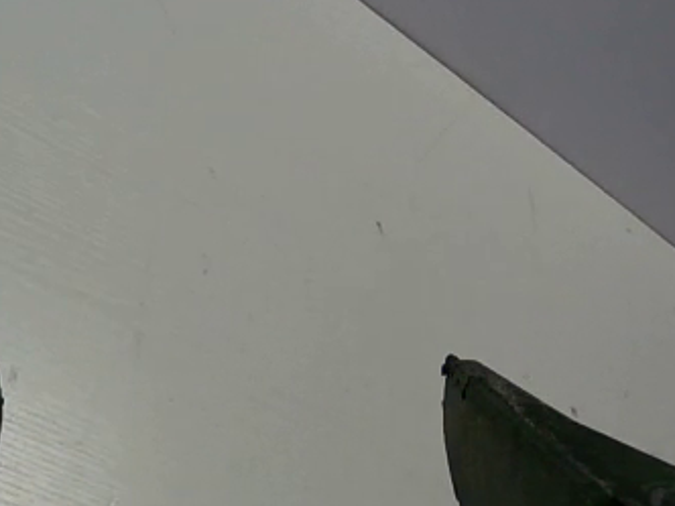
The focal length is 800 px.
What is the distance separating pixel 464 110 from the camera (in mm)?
624

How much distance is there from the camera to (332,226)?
0.494 m

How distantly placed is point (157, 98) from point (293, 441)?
0.202 meters

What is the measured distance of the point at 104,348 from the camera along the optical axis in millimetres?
370

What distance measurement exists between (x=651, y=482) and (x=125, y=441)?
310 millimetres

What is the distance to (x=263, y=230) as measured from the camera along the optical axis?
1.500ft

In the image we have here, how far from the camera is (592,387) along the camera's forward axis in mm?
616

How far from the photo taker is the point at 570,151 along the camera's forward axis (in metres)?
0.685

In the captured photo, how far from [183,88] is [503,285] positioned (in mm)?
270

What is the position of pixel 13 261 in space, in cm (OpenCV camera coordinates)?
(-15.0, 0.4, 35.5)

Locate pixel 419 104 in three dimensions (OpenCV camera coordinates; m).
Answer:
(0.058, -0.106, 0.590)

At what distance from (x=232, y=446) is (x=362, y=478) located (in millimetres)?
87

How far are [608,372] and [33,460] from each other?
0.456 metres

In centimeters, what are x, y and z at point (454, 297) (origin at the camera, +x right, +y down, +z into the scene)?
(7.7, 3.0, 54.7)

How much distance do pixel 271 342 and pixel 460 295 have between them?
16.6 centimetres

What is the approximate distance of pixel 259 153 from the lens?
0.476m

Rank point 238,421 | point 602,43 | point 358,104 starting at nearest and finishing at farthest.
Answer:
point 238,421
point 358,104
point 602,43

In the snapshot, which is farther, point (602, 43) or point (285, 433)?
point (602, 43)

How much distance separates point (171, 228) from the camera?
1.369 ft

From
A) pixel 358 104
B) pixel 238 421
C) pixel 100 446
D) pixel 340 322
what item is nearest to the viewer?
pixel 100 446

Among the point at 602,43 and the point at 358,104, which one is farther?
the point at 602,43

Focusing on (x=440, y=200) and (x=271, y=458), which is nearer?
(x=271, y=458)

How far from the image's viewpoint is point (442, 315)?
533 millimetres
